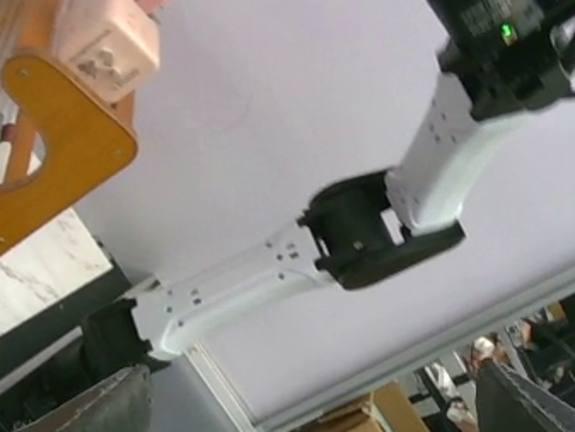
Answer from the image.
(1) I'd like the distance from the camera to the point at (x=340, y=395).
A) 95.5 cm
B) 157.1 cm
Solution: A
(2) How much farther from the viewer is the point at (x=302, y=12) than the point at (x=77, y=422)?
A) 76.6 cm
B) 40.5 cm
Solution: A
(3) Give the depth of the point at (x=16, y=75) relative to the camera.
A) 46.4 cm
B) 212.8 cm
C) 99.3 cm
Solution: A
